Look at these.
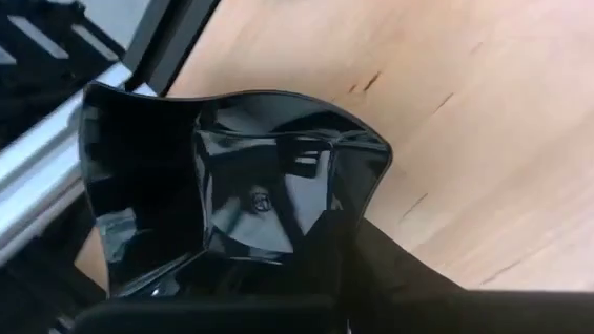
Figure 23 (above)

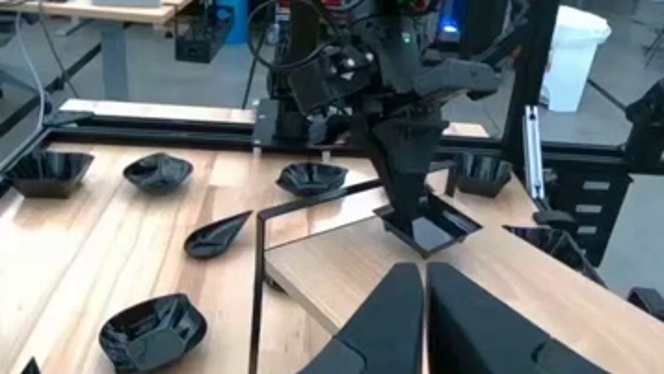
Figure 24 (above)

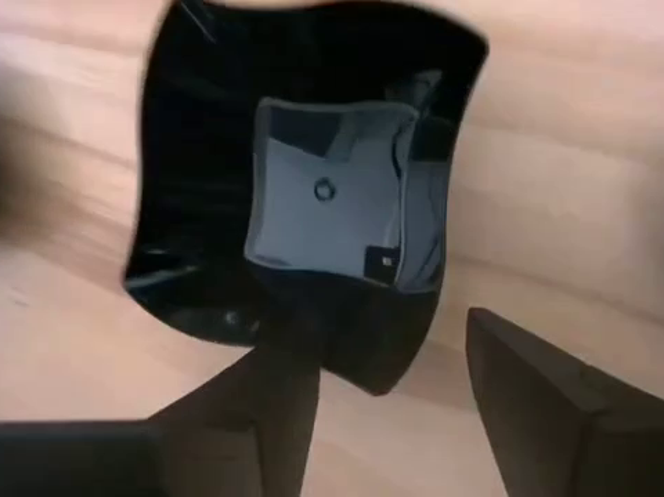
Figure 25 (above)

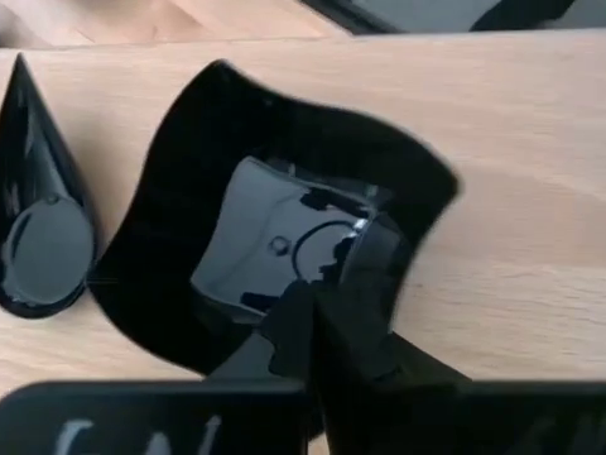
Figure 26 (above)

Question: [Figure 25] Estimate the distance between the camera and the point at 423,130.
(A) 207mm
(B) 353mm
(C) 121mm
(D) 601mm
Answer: C

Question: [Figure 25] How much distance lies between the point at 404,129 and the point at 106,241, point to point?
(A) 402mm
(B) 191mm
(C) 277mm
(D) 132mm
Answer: D

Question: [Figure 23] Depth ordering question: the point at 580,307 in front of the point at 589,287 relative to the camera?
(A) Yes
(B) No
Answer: A

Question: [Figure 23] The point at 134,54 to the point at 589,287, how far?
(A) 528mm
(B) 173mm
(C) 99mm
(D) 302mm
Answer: B

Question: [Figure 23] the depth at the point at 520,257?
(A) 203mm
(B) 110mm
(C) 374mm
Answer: B

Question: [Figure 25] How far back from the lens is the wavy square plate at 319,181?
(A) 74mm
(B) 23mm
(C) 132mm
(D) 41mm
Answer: C

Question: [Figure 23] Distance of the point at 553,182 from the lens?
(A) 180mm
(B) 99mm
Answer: B

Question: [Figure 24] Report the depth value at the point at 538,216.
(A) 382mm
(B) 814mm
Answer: B

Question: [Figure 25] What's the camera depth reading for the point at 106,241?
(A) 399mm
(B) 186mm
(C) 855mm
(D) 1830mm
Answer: B

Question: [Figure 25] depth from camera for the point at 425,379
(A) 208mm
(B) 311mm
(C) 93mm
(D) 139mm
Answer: D

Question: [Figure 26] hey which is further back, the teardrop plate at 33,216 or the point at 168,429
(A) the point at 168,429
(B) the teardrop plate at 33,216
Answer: B

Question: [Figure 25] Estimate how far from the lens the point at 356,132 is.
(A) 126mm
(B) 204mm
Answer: A

